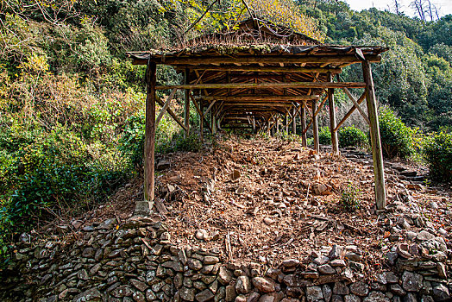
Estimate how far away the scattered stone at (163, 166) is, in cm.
687.5
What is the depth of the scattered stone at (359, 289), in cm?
362.1
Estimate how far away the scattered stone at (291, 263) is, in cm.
397.0
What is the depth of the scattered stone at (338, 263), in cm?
382.8
